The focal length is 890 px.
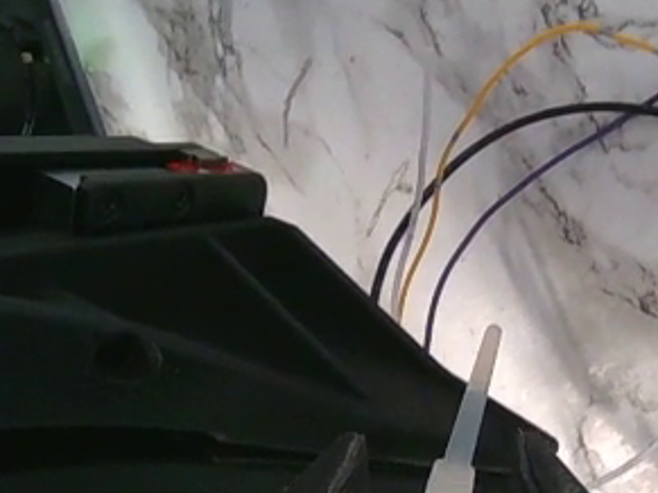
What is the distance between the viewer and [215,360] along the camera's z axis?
14.7 cm

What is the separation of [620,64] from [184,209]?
0.417 feet

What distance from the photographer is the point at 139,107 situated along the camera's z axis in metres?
0.382

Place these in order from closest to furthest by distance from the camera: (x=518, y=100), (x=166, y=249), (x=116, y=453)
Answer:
1. (x=116, y=453)
2. (x=166, y=249)
3. (x=518, y=100)

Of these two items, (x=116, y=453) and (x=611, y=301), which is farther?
(x=611, y=301)

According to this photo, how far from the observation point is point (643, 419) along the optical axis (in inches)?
9.07

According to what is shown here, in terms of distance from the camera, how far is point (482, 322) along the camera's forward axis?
0.875ft

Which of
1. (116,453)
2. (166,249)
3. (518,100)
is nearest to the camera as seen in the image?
(116,453)

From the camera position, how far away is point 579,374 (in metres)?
0.244

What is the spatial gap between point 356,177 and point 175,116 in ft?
0.320

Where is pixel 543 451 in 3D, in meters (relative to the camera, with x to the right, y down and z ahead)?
(0.033, 0.031, 0.130)

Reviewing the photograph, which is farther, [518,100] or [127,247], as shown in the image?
[518,100]

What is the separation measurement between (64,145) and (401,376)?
0.075m

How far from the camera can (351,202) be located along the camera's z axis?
0.303m

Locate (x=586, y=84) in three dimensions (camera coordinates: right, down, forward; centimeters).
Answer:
(7.1, -4.4, 24.3)

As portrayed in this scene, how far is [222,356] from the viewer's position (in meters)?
0.149

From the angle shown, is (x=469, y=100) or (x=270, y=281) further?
(x=469, y=100)

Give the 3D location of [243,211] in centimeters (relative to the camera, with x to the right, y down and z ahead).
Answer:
(-1.7, -0.7, 19.2)

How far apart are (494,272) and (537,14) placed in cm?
7.4

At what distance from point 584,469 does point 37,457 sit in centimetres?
15.7

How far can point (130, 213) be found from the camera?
0.551 feet

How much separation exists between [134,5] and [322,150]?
0.120 metres

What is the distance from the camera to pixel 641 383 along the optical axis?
231 mm
